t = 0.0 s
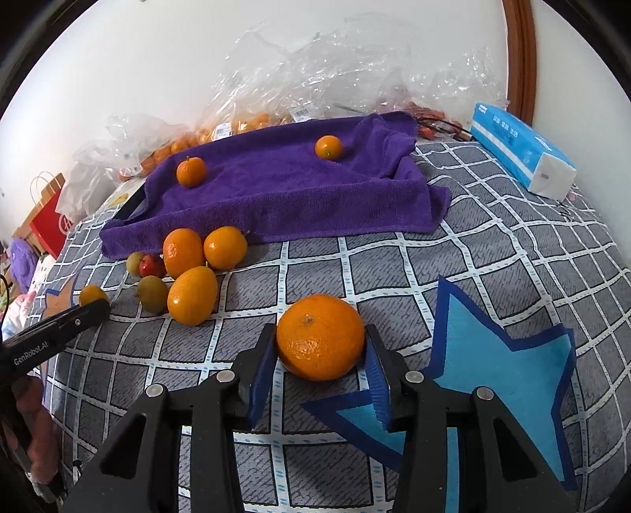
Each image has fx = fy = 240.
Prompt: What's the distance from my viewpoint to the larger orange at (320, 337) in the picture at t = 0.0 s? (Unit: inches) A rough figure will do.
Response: Roughly 4 in.

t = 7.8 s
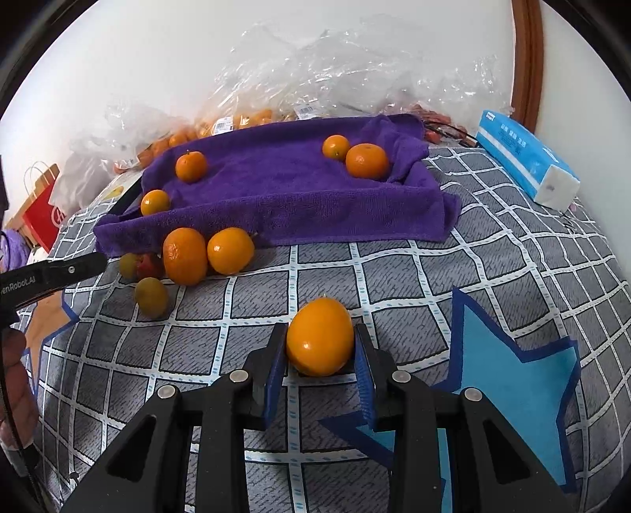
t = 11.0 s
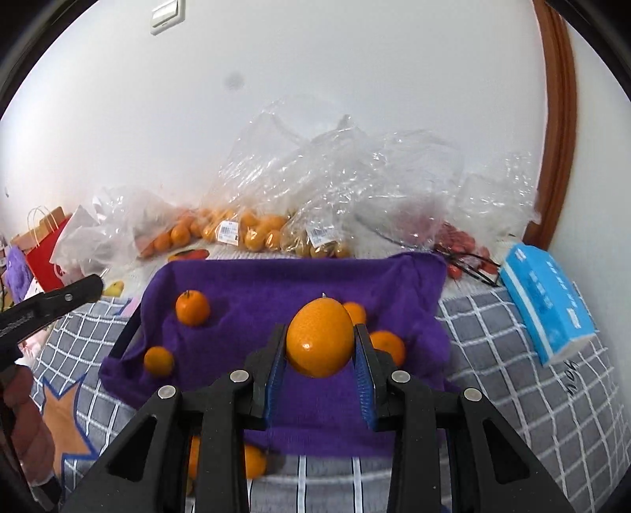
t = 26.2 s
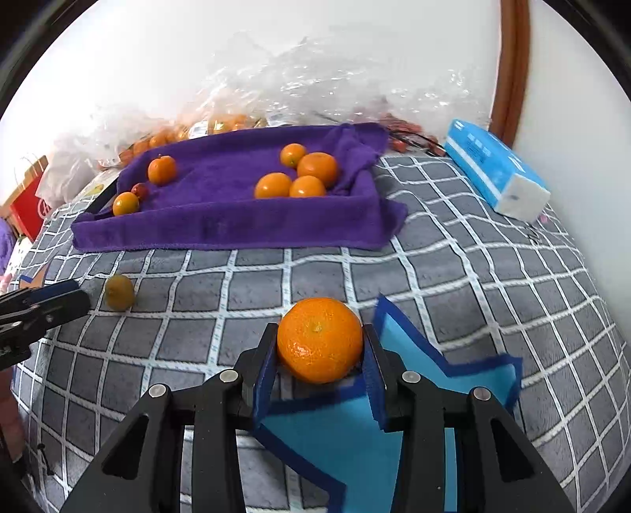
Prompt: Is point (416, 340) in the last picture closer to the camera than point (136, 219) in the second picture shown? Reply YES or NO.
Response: YES.

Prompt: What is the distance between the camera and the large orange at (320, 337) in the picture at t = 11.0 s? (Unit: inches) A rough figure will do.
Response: Roughly 4 in.

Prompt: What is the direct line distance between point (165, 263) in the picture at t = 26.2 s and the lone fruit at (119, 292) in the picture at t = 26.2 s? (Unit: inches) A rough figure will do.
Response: Roughly 2 in.

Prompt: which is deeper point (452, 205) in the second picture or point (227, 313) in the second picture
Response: Point (452, 205) in the second picture.

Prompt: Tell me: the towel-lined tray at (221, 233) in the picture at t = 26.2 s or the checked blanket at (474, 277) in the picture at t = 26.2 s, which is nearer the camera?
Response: The checked blanket.

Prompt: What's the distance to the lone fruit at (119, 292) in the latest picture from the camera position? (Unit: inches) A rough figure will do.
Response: Roughly 5 in.

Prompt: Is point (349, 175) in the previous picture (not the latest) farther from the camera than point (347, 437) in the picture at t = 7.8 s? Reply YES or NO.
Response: YES.

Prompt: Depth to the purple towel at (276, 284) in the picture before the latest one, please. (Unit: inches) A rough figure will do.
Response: Roughly 12 in.

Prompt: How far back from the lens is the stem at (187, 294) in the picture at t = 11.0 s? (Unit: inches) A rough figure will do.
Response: Roughly 10 in.

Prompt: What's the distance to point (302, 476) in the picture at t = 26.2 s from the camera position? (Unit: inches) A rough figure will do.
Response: Roughly 3 in.

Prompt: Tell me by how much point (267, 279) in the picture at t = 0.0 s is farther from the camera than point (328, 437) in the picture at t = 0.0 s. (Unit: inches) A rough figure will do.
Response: Roughly 3 in.

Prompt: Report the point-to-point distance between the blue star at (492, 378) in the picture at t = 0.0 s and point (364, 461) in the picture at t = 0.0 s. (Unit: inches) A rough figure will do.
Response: Roughly 3 in.

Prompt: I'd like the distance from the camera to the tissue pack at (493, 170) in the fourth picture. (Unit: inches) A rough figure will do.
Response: Roughly 8 in.

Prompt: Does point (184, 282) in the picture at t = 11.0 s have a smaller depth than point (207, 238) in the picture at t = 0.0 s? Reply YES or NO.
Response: NO.

